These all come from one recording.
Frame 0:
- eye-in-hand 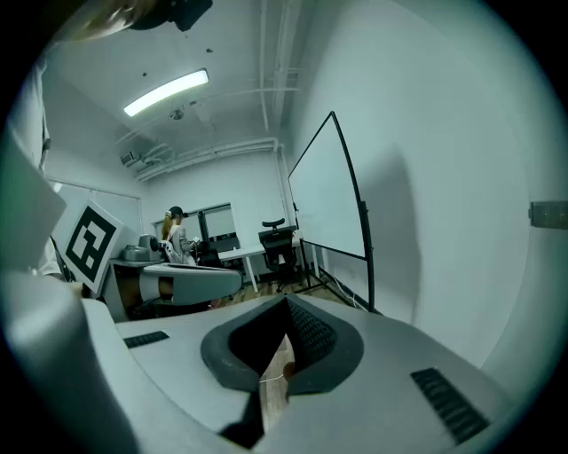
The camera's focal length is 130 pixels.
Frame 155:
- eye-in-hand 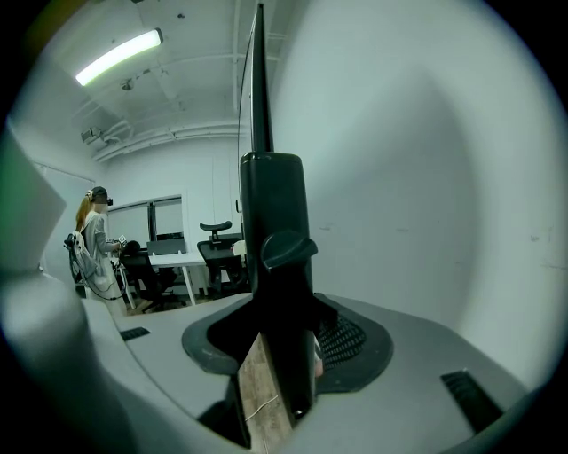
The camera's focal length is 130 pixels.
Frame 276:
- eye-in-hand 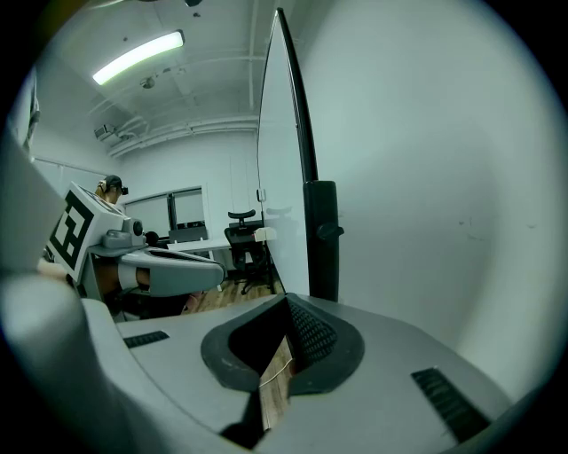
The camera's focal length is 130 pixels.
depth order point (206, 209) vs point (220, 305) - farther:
point (206, 209)
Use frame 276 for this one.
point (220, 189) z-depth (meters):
2.5
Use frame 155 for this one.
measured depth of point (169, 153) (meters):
2.0
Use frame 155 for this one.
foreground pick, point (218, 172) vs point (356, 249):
point (356, 249)
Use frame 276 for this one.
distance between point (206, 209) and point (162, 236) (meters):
1.4
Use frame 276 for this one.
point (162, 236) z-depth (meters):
2.4
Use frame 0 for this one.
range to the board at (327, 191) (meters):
1.0
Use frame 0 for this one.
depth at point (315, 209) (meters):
1.2
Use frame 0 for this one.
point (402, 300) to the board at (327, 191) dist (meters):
1.0
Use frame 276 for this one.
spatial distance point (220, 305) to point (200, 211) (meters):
1.9
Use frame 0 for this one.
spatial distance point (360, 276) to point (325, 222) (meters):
0.8
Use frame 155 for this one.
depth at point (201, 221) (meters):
2.2
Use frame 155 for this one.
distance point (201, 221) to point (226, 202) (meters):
0.6
